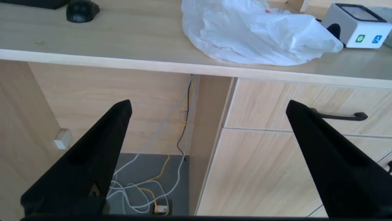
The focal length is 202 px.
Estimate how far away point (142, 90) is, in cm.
89.9
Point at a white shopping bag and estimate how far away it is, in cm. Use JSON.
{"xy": [257, 30], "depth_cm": 27.0}
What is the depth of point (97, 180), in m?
0.08
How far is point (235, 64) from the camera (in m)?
0.32
